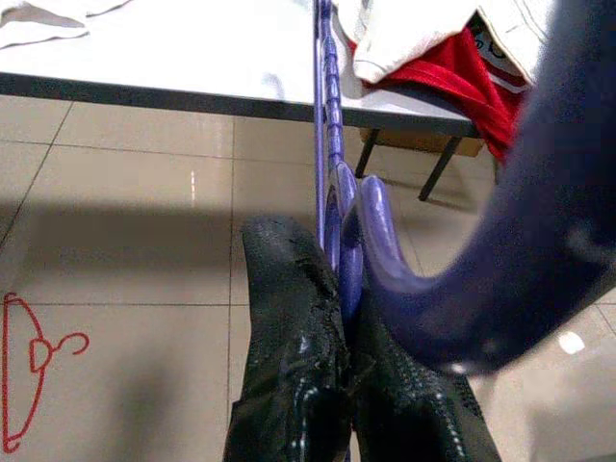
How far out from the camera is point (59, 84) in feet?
0.831

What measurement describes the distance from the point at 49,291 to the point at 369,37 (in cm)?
93.4

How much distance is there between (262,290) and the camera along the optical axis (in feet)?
0.239

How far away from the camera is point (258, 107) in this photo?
28.7cm

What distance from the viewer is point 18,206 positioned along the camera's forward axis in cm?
103.6

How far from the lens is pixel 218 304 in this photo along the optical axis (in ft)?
3.132

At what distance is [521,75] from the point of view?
0.329 meters

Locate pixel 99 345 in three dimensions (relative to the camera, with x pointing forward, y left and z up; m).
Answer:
(0.847, 0.453, -0.260)

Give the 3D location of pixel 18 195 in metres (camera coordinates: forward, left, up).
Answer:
(1.057, 0.787, 0.086)

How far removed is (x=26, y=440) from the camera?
72.4 cm

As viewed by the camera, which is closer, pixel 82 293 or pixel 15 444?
pixel 15 444

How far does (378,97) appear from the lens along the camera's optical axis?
31.2cm

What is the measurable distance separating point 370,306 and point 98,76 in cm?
27.3

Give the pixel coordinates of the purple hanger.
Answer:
[333,183]

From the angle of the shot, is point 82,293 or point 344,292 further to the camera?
point 82,293

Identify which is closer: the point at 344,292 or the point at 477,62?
the point at 344,292

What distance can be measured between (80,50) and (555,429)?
3.817ft

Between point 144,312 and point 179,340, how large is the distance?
0.109m
